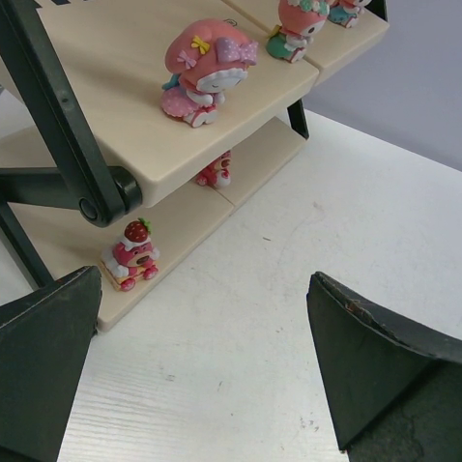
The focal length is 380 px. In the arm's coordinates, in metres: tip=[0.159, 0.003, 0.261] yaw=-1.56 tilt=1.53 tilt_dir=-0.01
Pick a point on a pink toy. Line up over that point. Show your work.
Pink toy: pixel (210, 58)
Going straight down, the gripper lands at: (113, 409)
Offset right in the picture ≈ -0.012 m (as if seen from straight overhead; perspective puts the point's pixel right of the landing spot)
Offset up in the picture ≈ 0.095 m
Picture right, in the arm's axes = (cos(yaw), sin(yaw)) = (cos(-1.56), sin(-1.56)) = (0.011, -1.000)
Picture up, in the arm's axes = (-sin(yaw), cos(yaw)) = (1.000, 0.011)
Move = offset right · picture right + offset up · picture up = -0.012 · (0.011, -1.000) + 0.095 · (1.000, 0.011) = (0.095, 0.013) m
Goal = tip + move = (0.159, 0.003) + (0.095, 0.013) = (0.254, 0.016) m
Length of the move = √(0.095² + 0.013²) = 0.096 m
Lined up before the move (within 0.02 m)? 0.096 ≥ 0.02, so no
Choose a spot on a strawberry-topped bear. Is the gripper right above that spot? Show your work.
Strawberry-topped bear: pixel (130, 259)
Going straight down, the gripper lands at: (113, 409)
Offset right in the picture ≈ -0.013 m (as if seen from straight overhead; perspective puts the point's pixel right of the landing spot)
Offset up in the picture ≈ 0.115 m
Picture right, in the arm's axes = (cos(yaw), sin(yaw)) = (cos(-1.56), sin(-1.56)) = (0.011, -1.000)
Picture up, in the arm's axes = (-sin(yaw), cos(yaw)) = (1.000, 0.011)
Move = offset right · picture right + offset up · picture up = -0.013 · (0.011, -1.000) + 0.115 · (1.000, 0.011) = (0.115, 0.014) m
Goal = tip + move = (0.159, 0.003) + (0.115, 0.014) = (0.274, 0.017) m
Length of the move = √(0.115² + 0.014²) = 0.116 m
Lined up (within 0.02 m)? 0.116 ≥ 0.02, so no
